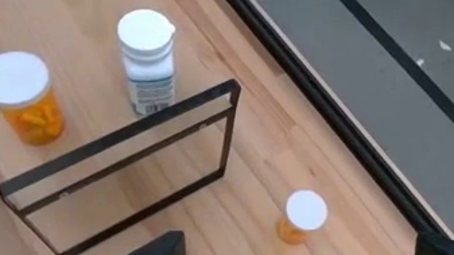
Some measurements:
Question: To push the round white cap at pixel (305, 204) away from the white bottle at pixel (147, 30), should I put my hand on the left or right side of the round white cap at pixel (305, 204), as seen from the camera?
Answer: left

Question: Is the white bottle at pixel (147, 30) lost if only the left half of the frame is kept?
Answer: no

Question: Calling sorted(objects, key=lambda o: o.y) on pixel coordinates with y pointing down, which is last, the round white cap at pixel (305, 204) or the white bottle at pixel (147, 30)?
Answer: the round white cap

Question: Would the round white cap at pixel (305, 204) lead if the white bottle at pixel (147, 30) and the round white cap at pixel (305, 204) got reeled in toward the camera together?
Answer: no

Question: Does reaching the white bottle at pixel (147, 30) with the camera take a longer move than reaching the round white cap at pixel (305, 204)?
Answer: no

